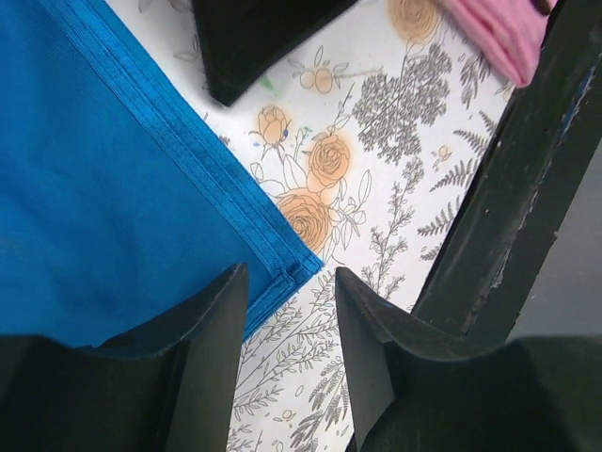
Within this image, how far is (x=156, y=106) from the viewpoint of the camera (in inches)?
6.28

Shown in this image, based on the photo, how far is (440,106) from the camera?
241 millimetres

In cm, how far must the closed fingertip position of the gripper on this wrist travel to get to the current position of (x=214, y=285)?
4.0

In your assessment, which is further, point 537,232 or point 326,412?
point 537,232

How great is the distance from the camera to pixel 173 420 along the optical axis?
61 millimetres

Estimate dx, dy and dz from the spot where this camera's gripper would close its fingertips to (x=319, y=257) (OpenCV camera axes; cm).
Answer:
(1.7, -0.1, 7.1)

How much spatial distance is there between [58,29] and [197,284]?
0.397ft

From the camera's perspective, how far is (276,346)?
219 mm

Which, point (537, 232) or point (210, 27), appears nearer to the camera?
point (210, 27)

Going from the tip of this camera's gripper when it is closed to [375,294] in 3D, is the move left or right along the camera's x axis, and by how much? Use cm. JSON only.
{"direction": "right", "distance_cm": 2.6}

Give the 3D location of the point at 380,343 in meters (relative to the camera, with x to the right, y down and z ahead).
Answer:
(0.017, 0.022, 0.073)

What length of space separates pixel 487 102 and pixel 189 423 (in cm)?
27.8

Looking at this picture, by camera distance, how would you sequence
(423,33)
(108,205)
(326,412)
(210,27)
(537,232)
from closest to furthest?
1. (210,27)
2. (108,205)
3. (423,33)
4. (326,412)
5. (537,232)

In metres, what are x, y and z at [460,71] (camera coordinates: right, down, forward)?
(0.111, -0.105, 0.243)

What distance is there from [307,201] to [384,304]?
0.381 ft

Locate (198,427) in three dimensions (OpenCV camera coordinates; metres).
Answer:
(-0.019, 0.040, 0.074)

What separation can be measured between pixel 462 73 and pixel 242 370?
9.26 inches

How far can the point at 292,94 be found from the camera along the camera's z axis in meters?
0.193

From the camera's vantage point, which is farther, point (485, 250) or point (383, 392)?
point (485, 250)

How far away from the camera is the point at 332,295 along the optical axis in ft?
0.756

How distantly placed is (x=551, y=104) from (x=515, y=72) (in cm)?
7.1

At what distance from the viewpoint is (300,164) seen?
0.203 meters

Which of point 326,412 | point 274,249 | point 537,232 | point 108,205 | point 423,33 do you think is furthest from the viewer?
point 537,232

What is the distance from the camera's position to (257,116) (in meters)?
0.187

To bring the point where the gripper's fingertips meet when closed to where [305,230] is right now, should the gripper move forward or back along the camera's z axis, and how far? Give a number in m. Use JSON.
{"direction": "forward", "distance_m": 0.063}

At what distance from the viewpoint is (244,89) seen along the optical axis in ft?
0.531

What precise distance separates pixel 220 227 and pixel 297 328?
3.24 inches
